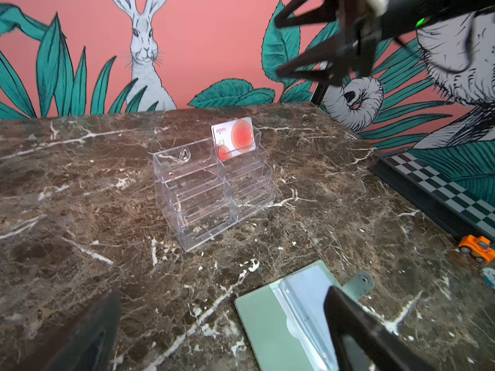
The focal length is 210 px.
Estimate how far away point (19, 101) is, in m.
0.46
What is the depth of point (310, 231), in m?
0.37
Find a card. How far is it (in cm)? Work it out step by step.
Location: (233, 135)
Endpoints: (230, 121), (238, 154)
Apparent size = sqrt((238 - 230)**2 + (154 - 121)**2) = 34 px
True size ~ 5.6 cm
Distance = focal length * true size / apparent size = 210 * 5.6 / 34 = 34.6 cm
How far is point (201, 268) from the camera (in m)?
0.29
